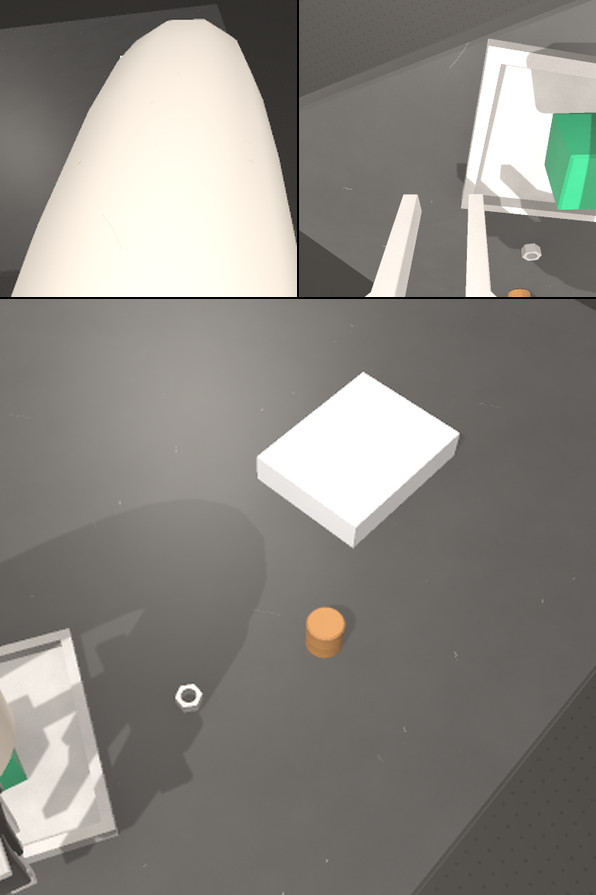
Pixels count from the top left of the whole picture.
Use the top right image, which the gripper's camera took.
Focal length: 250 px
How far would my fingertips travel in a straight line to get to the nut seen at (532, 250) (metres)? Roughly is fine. roughly 0.15 metres
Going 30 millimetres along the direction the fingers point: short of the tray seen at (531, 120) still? yes
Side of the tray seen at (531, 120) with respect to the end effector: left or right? Easy: right.
